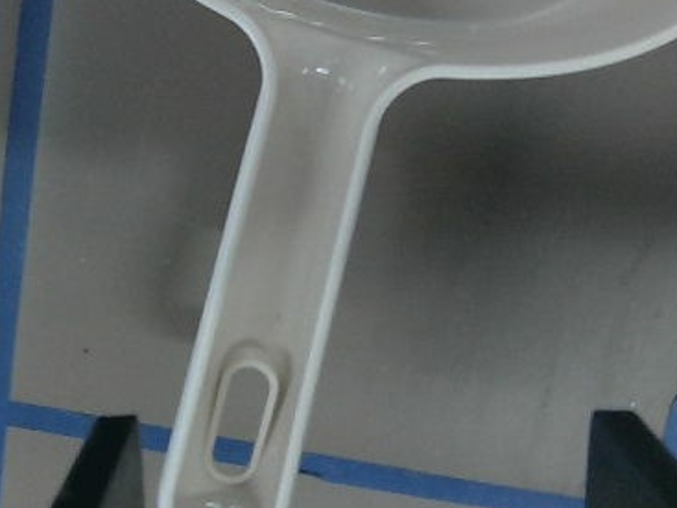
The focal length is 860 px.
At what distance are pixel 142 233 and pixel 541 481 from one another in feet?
0.540

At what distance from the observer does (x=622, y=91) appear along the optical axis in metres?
0.279

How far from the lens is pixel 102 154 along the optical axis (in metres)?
0.276

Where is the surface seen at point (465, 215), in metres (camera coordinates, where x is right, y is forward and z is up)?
(0.042, 0.287, 0.013)

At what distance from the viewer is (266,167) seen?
0.205 metres

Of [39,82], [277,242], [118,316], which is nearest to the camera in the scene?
[277,242]

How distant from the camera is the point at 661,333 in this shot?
300 millimetres

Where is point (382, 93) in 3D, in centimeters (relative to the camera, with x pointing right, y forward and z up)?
(1.1, 21.0, 3.9)

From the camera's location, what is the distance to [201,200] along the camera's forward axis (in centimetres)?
28.1

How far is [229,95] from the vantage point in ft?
0.897

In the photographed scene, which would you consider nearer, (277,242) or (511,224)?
(277,242)

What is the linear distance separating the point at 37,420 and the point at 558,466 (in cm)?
18.3

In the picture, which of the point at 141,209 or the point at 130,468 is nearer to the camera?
the point at 130,468

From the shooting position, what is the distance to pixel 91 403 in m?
0.297

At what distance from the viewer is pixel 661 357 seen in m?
0.302

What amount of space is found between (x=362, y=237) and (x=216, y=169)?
5.3cm

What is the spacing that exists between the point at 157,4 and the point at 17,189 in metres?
0.076

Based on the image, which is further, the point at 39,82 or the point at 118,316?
the point at 118,316

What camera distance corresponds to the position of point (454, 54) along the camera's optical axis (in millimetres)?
230

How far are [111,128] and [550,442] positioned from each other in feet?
0.607

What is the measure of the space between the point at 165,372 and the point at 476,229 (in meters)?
0.116

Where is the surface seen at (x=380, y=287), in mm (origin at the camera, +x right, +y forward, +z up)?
(14, 292, -11)

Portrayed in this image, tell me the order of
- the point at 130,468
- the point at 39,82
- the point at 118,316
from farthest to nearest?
the point at 118,316 > the point at 39,82 > the point at 130,468
